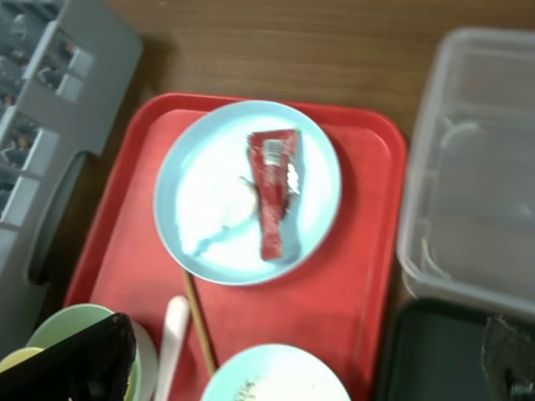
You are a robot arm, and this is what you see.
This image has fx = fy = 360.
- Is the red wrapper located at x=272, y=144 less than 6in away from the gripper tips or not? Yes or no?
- No.
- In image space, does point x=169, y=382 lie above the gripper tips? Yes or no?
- No.
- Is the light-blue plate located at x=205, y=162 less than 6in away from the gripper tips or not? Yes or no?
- No.
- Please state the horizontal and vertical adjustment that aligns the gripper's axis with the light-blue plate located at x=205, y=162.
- Left: 4.3in, then down: 2.0in.
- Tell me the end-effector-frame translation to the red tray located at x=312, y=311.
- Right: 0.1in, then down: 6.0in, then forward: 7.1in.
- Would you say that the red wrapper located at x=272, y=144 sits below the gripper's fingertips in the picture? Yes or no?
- No.
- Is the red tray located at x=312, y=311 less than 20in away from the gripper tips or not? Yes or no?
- Yes.
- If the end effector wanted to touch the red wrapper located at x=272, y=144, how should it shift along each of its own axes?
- Left: 1.5in, then down: 1.1in, then forward: 11.0in.
